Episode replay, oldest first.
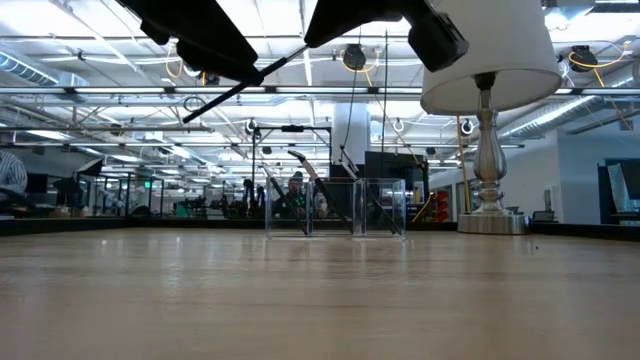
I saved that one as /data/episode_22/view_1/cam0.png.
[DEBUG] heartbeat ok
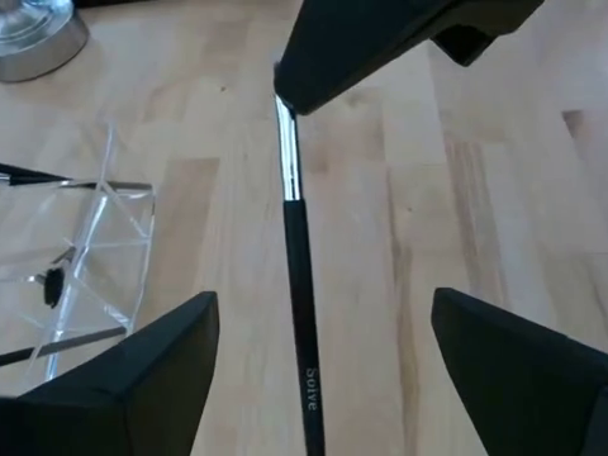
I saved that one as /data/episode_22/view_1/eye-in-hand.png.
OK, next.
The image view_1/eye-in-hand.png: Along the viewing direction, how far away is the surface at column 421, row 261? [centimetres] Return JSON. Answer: {"value_cm": 28.0}
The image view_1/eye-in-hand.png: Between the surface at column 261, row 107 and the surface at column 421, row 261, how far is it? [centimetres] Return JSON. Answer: {"value_cm": 20.9}
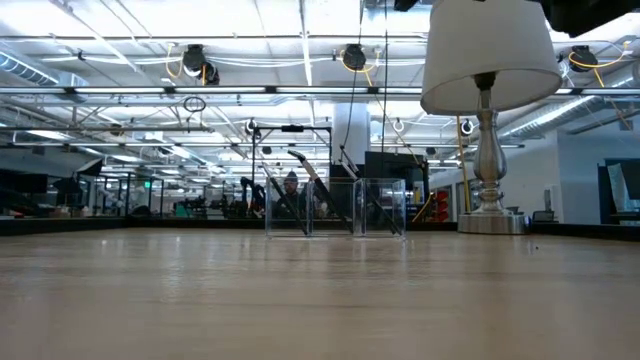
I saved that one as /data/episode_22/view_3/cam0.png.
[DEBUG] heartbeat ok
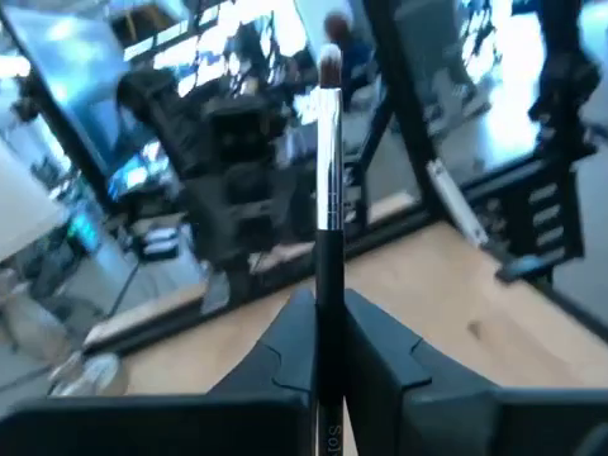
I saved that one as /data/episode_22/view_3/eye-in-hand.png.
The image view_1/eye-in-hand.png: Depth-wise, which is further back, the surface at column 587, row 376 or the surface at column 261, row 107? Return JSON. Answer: {"value": "surface at column 261, row 107"}
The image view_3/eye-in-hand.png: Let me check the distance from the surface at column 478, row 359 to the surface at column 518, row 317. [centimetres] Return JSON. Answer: {"value_cm": 7.4}
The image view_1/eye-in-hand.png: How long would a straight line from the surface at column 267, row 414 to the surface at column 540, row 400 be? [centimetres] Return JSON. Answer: {"value_cm": 19.5}
